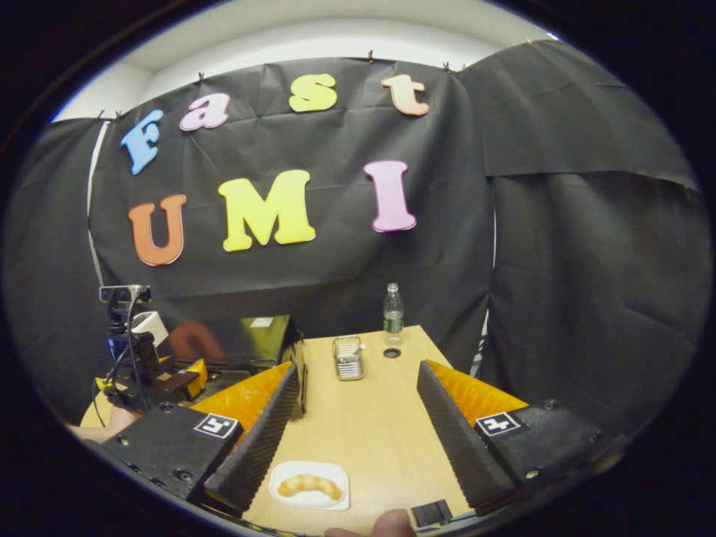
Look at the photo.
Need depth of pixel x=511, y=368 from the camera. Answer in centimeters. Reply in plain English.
Relative to the camera, pixel x=511, y=368 sits at a depth of 85 cm.
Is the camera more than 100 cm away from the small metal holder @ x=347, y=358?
No.
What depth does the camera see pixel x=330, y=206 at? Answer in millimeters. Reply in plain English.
Pixel x=330, y=206 is at a depth of 857 mm.
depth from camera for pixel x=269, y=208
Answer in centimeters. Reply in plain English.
In this image, the depth of pixel x=269, y=208 is roughly 83 cm.
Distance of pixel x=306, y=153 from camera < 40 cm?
No.
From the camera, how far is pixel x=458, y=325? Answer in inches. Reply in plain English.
In this image, the depth of pixel x=458, y=325 is roughly 40 in.
